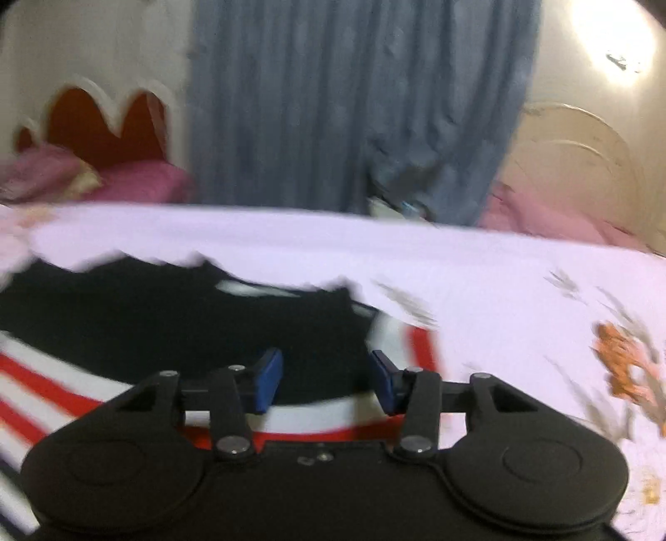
- Distance of the surface at (463, 256) from the lens?
[A] 21.8 in
[B] 13.2 in
- B
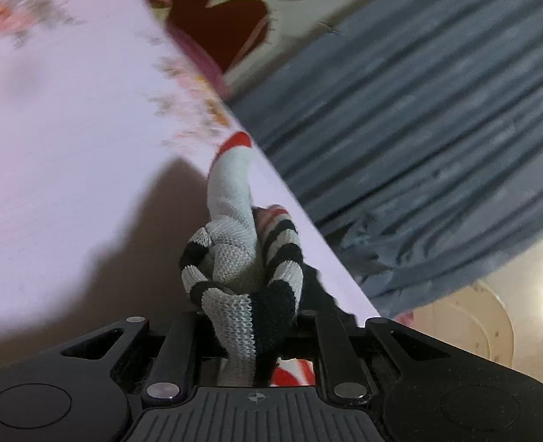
- Distance of the surface at (55, 112) from the lens?
[A] 20.1 in
[B] 13.9 in
[C] 6.6 in
[D] 9.6 in
- C
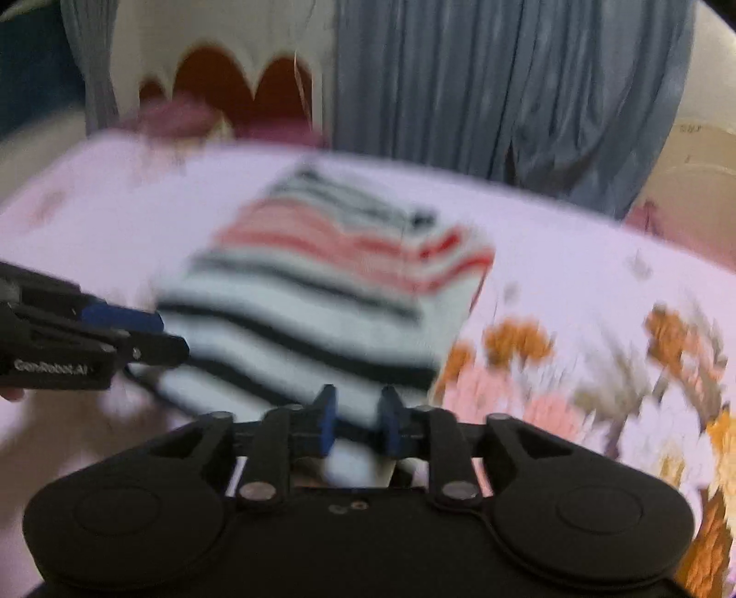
- Distance of the surface at (178, 226) from the lens?
[A] 53.8 in
[B] 7.4 in
[C] 14.3 in
[D] 27.7 in
- C
